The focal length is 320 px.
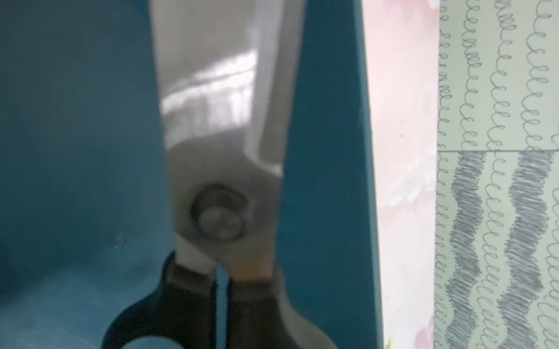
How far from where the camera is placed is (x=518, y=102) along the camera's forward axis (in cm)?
39.3

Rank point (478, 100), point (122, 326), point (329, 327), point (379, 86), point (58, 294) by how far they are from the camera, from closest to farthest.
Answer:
point (122, 326) < point (58, 294) < point (329, 327) < point (379, 86) < point (478, 100)

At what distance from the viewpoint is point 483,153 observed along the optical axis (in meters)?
0.421

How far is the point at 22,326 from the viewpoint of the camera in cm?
8.8

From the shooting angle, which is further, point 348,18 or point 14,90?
point 348,18

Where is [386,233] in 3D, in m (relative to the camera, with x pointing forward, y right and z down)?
(0.298, 0.090, 0.049)

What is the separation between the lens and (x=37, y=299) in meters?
0.091

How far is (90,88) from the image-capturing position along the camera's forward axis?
103 mm

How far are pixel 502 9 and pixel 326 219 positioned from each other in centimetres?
36.5

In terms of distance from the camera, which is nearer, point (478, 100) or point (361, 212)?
point (361, 212)

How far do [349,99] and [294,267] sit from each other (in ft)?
0.257

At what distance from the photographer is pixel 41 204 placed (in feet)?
0.301

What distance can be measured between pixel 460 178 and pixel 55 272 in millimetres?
454

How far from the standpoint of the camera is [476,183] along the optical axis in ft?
1.413

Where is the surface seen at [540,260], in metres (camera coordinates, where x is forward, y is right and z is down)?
(0.404, 0.279, 0.091)

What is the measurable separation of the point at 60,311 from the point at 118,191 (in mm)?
45

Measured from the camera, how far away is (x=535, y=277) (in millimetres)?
409

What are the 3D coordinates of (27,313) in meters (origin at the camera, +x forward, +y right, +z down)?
(0.089, -0.084, 0.044)

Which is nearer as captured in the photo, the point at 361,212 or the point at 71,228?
the point at 71,228

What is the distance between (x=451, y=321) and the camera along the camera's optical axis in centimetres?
47.9

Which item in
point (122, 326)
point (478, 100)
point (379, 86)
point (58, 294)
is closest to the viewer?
point (122, 326)

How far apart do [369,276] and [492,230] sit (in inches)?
14.24

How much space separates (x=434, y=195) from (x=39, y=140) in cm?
37.4
